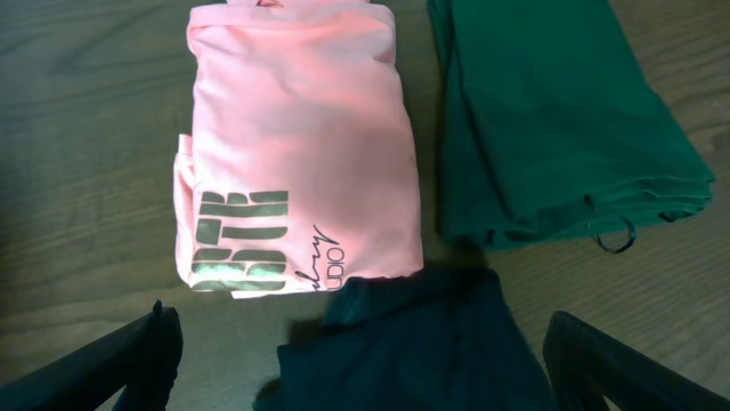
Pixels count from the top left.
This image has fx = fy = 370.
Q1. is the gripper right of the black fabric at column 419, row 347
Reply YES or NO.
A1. NO.

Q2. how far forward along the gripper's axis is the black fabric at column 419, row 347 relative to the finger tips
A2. 10.9 cm.

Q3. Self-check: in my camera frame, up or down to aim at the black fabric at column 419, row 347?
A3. Down.

